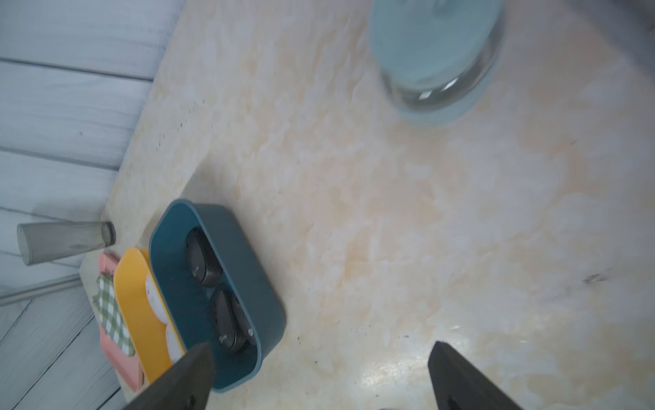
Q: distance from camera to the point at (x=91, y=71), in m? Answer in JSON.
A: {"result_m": 0.37}
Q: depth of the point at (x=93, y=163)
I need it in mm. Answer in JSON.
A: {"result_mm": 489}
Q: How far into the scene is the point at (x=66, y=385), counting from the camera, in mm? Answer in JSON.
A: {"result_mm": 624}
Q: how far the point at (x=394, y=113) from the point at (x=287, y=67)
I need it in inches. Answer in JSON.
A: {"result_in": 6}
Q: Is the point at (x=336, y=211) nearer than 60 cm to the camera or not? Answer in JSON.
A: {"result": true}
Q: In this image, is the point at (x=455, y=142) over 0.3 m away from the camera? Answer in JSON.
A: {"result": false}
